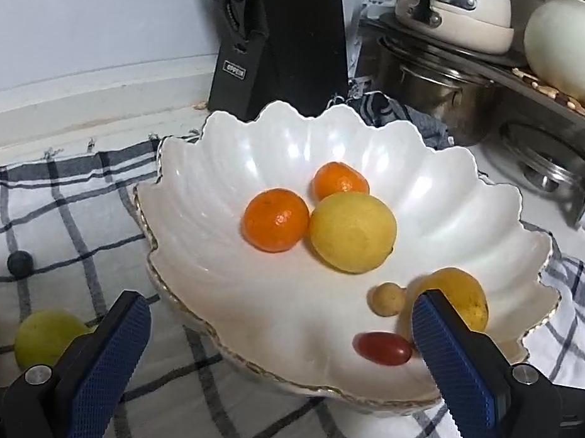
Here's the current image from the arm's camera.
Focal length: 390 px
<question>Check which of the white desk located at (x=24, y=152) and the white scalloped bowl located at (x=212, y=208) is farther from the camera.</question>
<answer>the white desk</answer>
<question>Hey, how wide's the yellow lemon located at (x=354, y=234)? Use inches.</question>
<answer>approximately 2.3 in</answer>
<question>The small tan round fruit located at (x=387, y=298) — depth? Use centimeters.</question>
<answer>approximately 23.6 cm</answer>
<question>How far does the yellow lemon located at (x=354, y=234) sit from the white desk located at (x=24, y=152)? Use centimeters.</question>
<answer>approximately 35.0 cm</answer>
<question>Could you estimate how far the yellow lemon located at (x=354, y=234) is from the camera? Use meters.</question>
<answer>approximately 0.246 m</answer>
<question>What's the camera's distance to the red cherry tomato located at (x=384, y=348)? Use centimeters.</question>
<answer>approximately 20.2 cm</answer>
